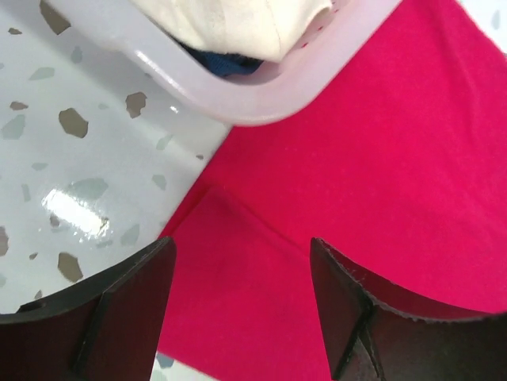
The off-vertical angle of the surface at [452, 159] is 90°.
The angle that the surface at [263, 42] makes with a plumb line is 88°.
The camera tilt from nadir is 14°.
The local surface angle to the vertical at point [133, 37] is 84°.
